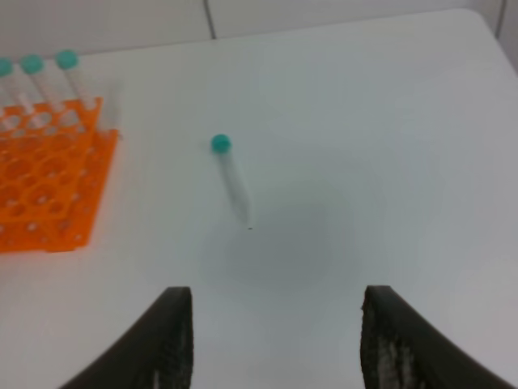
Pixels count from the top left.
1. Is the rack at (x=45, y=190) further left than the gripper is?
Yes
